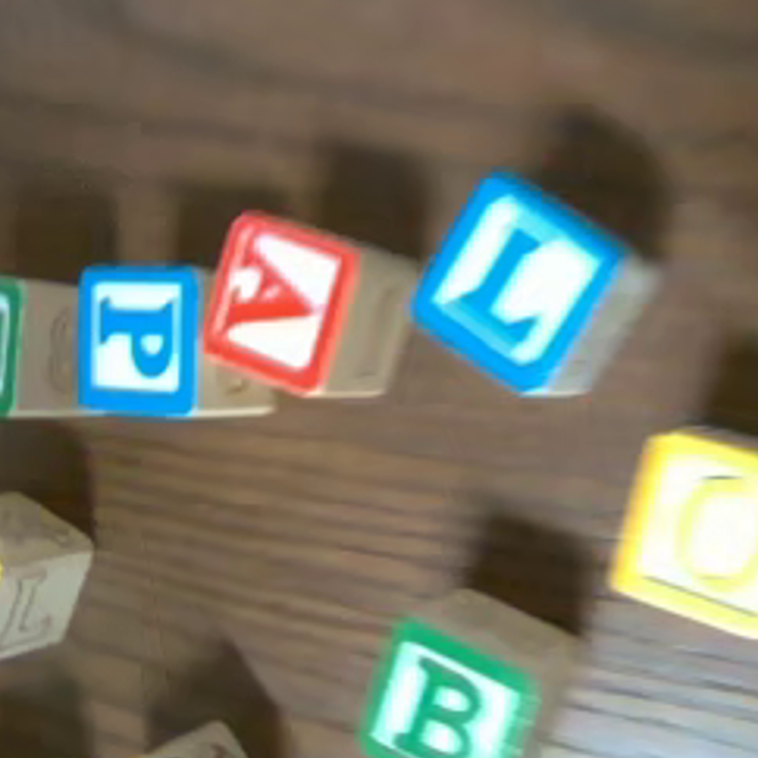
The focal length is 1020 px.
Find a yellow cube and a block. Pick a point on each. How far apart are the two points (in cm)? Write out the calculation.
Yellow cube: at (734, 499), depth ≈ 17.1 cm
Block: at (537, 289), depth ≈ 18.0 cm
Gap in the image plane ≈ 4.9 cm
Depth gap = 18.0 − 17.1 = 0.9 cm
Straight-line distance = √(gap in the image plane² + depth gap²) = √(4.9² + 0.9²) = 5.0 cm
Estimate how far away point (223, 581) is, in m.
0.243
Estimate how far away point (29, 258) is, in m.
0.257
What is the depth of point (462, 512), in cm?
22.1
